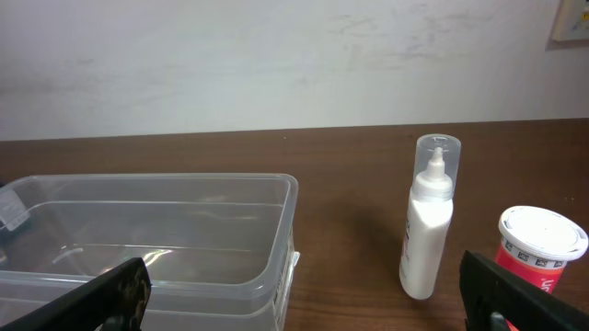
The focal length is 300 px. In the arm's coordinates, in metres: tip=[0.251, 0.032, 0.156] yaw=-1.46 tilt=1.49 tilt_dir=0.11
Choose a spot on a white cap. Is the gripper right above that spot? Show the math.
White cap: pixel (537, 229)
Going straight down, the gripper lands: below the image
Gap right in the image ≈ 0.149 m
Gap up in the image ≈ 0.077 m
Image right, in the arm's axes = (cos(yaw), sin(yaw)) = (cos(-1.46), sin(-1.46)) = (0.111, -0.994)
Image up, in the arm's axes = (-sin(yaw), cos(yaw)) = (0.994, 0.111)
Move = gap right × image right + gap up × image up = 0.149 × (0.111, -0.994) + 0.077 × (0.994, 0.111) = (0.093, -0.140) m
New position = tip + move = (0.251, 0.032) + (0.093, -0.140) = (0.344, -0.108) m
Distance to move = √(0.093² + (-0.140)²) = 0.168 m
Lined up (within 0.02 m)? 0.168 ≥ 0.02, so no
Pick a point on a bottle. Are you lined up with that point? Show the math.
Bottle: pixel (430, 211)
Going straight down, the gripper lands: below the image
Gap right in the image ≈ 0.097 m
Gap up in the image ≈ 0.110 m
Image right, in the arm's axes = (cos(yaw), sin(yaw)) = (cos(-1.46), sin(-1.46)) = (0.111, -0.994)
Image up, in the arm's axes = (-sin(yaw), cos(yaw)) = (0.994, 0.111)
Move = gap right × image right + gap up × image up = 0.097 × (0.111, -0.994) + 0.110 × (0.994, 0.111) = (0.120, -0.084) m
New position = tip + move = (0.251, 0.032) + (0.120, -0.084) = (0.371, -0.052) m
Distance to move = √(0.120² + (-0.084)²) = 0.146 m
Lined up (within 0.02 m)? 0.146 ≥ 0.02, so no
